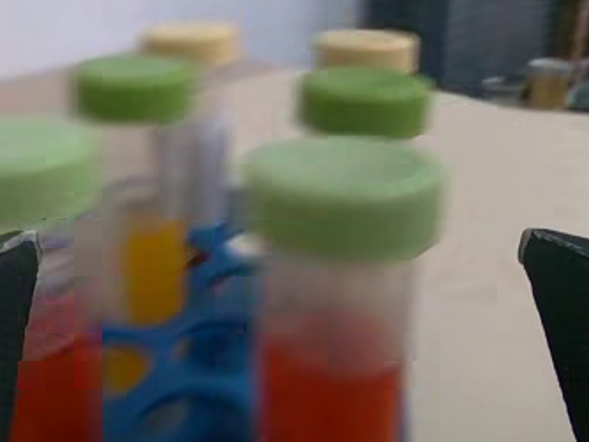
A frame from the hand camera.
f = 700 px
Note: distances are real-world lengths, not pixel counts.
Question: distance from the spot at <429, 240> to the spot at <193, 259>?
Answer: 11.9cm

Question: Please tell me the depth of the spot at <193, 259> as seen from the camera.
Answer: 23.9cm

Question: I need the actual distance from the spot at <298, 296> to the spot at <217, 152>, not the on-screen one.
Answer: 12.2cm

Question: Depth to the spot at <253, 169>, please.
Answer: 13.6cm

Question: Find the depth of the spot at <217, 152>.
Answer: 24.8cm

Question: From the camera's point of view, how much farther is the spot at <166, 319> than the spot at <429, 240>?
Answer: 7.5cm

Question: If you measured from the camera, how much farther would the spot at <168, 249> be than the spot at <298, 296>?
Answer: 7.1cm

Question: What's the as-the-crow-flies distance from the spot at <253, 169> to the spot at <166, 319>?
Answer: 9.1cm

